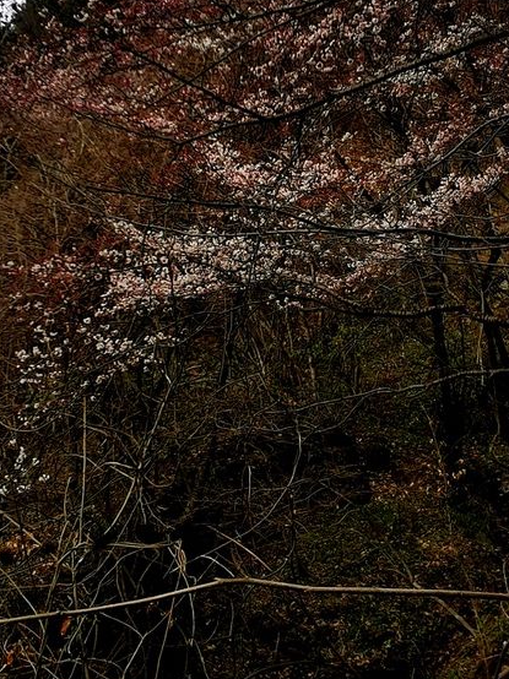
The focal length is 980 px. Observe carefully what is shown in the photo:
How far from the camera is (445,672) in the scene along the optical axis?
7.69 meters

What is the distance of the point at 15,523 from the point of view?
10.5 ft

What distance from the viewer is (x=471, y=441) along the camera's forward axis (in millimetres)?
9423

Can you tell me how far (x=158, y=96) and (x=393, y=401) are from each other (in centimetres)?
391

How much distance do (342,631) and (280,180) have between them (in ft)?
12.5

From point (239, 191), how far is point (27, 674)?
4.98m

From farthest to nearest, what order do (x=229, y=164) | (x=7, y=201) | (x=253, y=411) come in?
(x=7, y=201) > (x=229, y=164) > (x=253, y=411)

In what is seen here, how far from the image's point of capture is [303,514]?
8.68 m

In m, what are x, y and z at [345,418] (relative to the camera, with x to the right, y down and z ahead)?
(0.70, 0.62, 7.51)

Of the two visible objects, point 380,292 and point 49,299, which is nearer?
point 380,292

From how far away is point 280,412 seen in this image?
6.32m

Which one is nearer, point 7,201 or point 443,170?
point 443,170

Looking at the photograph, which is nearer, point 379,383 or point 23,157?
point 379,383

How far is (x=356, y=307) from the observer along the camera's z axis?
7036mm

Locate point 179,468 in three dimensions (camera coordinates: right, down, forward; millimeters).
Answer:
(-586, 1020, 7619)

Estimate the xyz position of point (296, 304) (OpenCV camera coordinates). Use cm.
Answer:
(41, -33, 954)

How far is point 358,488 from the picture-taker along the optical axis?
366 inches

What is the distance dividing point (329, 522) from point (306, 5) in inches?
197

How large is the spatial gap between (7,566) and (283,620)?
8.15ft

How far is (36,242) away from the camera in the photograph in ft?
38.1

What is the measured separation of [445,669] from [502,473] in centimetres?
202

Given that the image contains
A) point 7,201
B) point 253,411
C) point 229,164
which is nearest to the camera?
point 253,411

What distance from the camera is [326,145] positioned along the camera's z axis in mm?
8930
